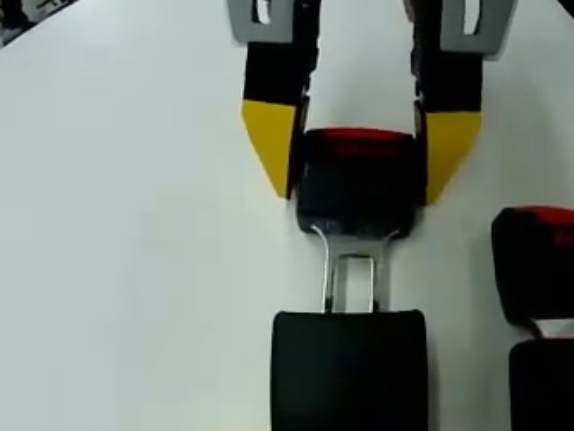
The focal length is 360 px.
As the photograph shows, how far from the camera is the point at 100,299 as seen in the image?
159 mm

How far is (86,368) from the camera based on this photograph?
14.2cm

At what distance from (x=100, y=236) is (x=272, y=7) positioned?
0.14 m

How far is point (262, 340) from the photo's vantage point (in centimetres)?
13.5

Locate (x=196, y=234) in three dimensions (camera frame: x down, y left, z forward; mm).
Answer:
(8, 42, 166)

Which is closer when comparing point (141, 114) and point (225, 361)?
point (225, 361)

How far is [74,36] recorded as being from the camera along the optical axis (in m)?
0.35

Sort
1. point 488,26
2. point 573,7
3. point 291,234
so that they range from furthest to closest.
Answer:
1. point 573,7
2. point 291,234
3. point 488,26

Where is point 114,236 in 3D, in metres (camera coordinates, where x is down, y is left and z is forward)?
(0.008, 0.091, 0.176)

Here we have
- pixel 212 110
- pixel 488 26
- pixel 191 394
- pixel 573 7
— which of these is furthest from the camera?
pixel 573 7

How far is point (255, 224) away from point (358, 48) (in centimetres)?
14.1

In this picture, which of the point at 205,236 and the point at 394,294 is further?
the point at 205,236

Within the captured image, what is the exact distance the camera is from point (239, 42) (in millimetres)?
126

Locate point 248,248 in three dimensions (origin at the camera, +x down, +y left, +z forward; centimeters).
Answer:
(1.4, 1.7, 15.7)

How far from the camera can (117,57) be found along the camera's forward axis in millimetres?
280

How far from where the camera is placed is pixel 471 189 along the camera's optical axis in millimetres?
154

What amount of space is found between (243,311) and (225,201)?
0.06m

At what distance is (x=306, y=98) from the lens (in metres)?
0.14

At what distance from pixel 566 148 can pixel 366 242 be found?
0.13m

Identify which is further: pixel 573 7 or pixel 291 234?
pixel 573 7

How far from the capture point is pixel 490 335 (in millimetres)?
119

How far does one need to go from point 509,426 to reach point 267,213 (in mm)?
136

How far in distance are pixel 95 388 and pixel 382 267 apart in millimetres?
141
